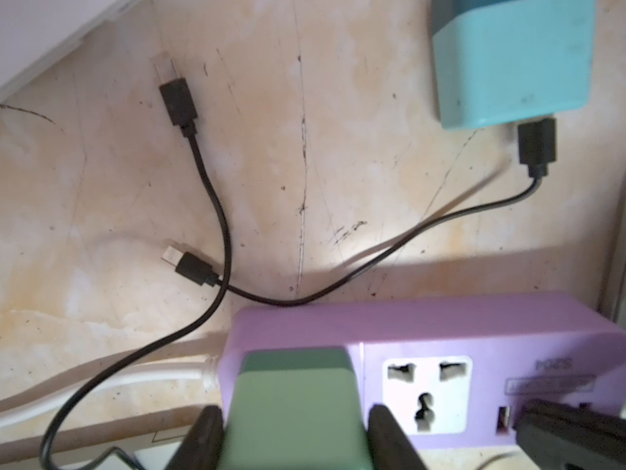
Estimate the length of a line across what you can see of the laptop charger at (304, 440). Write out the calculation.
True size ≈ 3.8 cm
Endpoints: (224, 440), (367, 440)
Apparent size = 367 - 224 = 143 px
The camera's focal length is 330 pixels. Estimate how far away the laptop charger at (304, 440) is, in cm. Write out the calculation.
Distance from the camera = focal length · true size / apparent size = 330 · 3.8 / 143 = 8.8 cm
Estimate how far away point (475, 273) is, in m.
0.147
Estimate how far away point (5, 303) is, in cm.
15.6
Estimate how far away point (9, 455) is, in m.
0.178
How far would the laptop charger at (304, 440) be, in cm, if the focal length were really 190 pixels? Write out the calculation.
Distance from the camera = focal length · true size / apparent size = 190 · 3.8 / 143 = 5.0 cm
